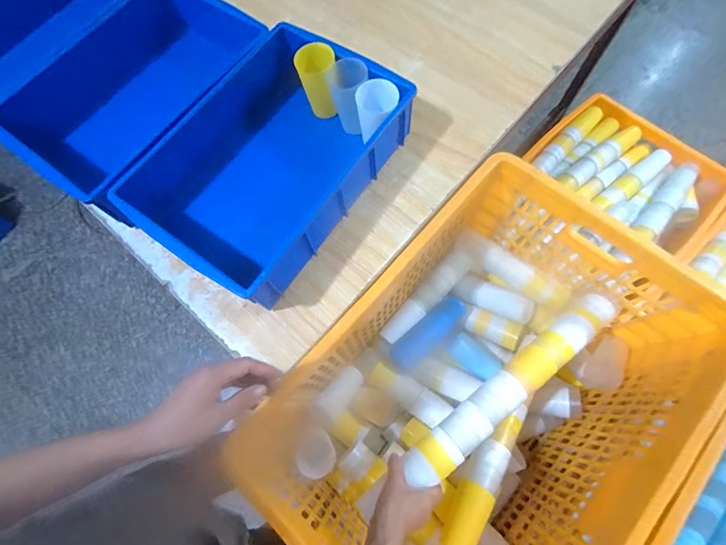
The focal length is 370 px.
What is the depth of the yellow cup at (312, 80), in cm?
61.5
